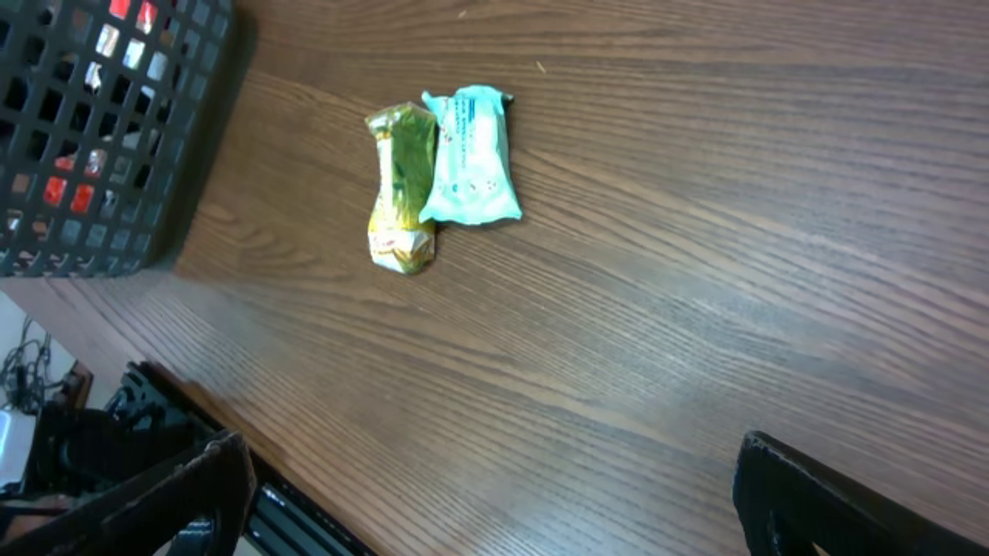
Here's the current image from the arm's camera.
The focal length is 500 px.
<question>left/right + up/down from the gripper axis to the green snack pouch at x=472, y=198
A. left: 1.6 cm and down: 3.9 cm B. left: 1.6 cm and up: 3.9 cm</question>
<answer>A. left: 1.6 cm and down: 3.9 cm</answer>
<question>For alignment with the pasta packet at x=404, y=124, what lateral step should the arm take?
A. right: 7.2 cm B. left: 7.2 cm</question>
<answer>B. left: 7.2 cm</answer>
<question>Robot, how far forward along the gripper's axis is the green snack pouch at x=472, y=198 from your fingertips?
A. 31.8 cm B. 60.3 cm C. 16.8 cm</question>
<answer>A. 31.8 cm</answer>
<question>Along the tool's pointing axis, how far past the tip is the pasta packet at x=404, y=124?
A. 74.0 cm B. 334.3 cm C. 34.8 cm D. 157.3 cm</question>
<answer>C. 34.8 cm</answer>
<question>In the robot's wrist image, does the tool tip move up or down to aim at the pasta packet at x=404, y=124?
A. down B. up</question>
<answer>B. up</answer>
